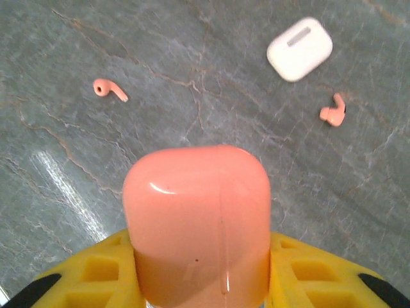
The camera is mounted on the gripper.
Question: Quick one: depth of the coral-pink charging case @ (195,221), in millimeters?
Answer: 67

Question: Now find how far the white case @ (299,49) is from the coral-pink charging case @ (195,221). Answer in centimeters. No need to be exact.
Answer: 21

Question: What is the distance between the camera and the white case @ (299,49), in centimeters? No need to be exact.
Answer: 23

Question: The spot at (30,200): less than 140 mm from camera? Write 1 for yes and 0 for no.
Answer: 0

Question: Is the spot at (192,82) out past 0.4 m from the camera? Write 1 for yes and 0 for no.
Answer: 0

